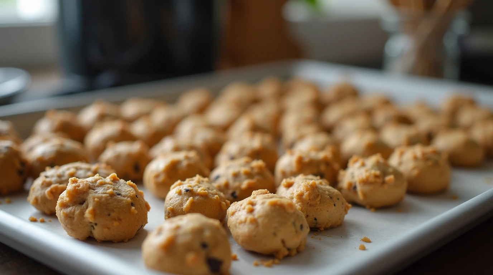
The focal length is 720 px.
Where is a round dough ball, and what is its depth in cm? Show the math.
Position in the image: (102, 209)
Opposite edges: (57, 206), (148, 211)
Apparent size = sqrt((148 - 57)**2 + (211 - 206)**2) = 91 px
Actual size ~ 4.0 cm
Distance = focal length * actual size / apparent size = 720 * 4.0 / 91 = 31.6 cm
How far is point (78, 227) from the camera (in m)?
0.312
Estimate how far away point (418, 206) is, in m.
0.358
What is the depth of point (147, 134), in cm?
42.5
